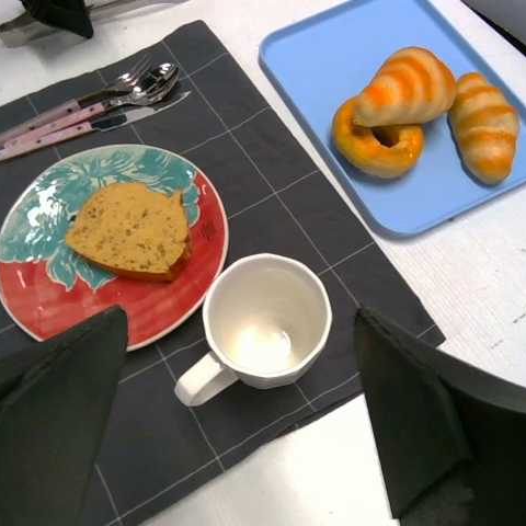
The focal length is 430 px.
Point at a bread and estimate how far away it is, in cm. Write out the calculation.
Position in the image: (130, 229)
Edges: (75, 217), (189, 241)
Apparent size = √((189 − 75)² + (241 − 217)²) = 116 px
Physical size ≈ 11.3 cm
Depth = focal length × physical size / apparent size = 430 × 11.3 / 116 = 41.9 cm
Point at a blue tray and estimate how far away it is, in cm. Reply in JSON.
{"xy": [320, 59], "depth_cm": 50.8}
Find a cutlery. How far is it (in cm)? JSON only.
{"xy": [125, 82], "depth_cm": 48.5}
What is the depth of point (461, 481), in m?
0.079
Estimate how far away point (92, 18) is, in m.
0.548
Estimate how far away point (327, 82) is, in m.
0.494
